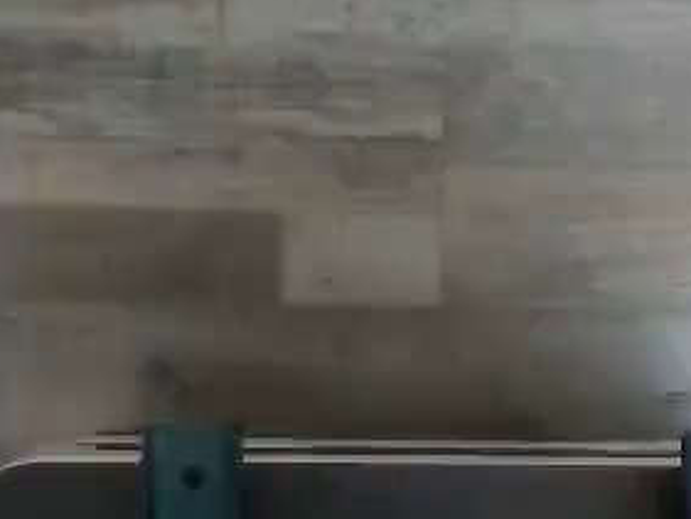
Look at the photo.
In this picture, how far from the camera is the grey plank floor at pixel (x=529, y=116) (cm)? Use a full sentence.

The estimated depth of the grey plank floor at pixel (x=529, y=116) from the camera is 98.5 cm.

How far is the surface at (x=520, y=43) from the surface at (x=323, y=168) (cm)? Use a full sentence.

A straight line from the surface at (x=520, y=43) to the surface at (x=323, y=168) would be 15.6 cm long.

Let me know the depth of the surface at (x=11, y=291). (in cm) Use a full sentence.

The surface at (x=11, y=291) lies at roughly 99.8 cm from the camera.

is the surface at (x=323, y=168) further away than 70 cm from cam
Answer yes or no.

Yes.

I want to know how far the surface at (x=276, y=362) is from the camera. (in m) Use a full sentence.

The depth of the surface at (x=276, y=362) is 0.992 m.

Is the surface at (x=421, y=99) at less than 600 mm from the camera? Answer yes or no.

No.

